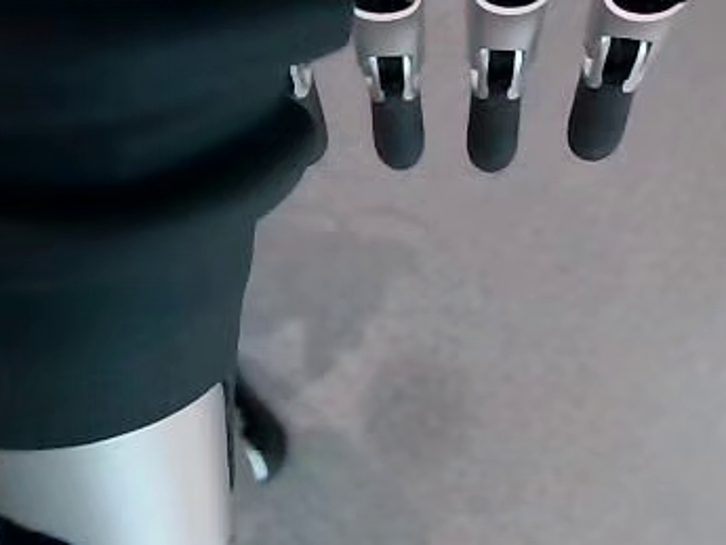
Depth reading at point 341,41?
74 millimeters.
Estimate the distance that separates point 405,409 and point 72,508.
435 millimeters.
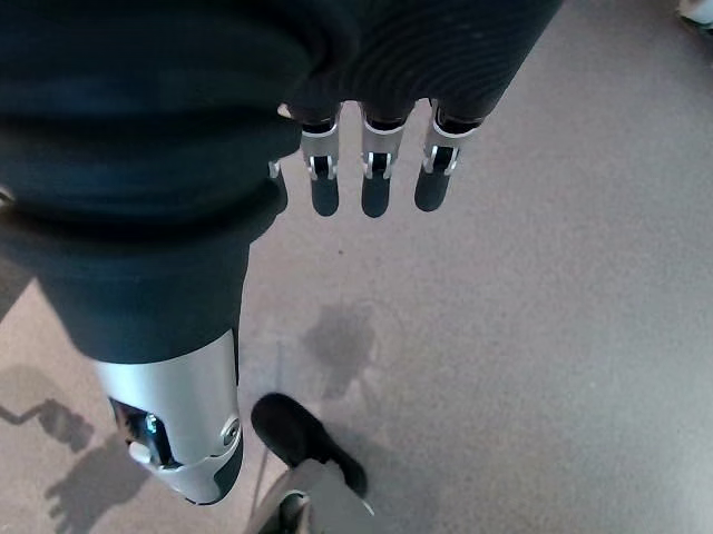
Depth reading at point 325,396?
500 millimeters.
Estimate the distance that separates point 569,286 and point 325,396.
397 millimeters.
